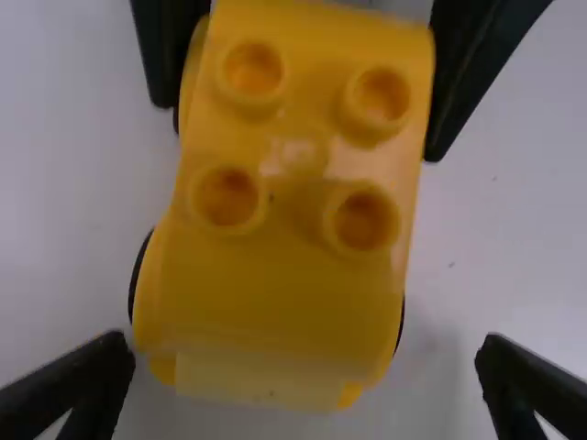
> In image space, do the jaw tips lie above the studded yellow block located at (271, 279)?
no
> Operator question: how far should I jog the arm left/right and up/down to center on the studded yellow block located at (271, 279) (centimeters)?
0.5 to the left, then 4.1 up
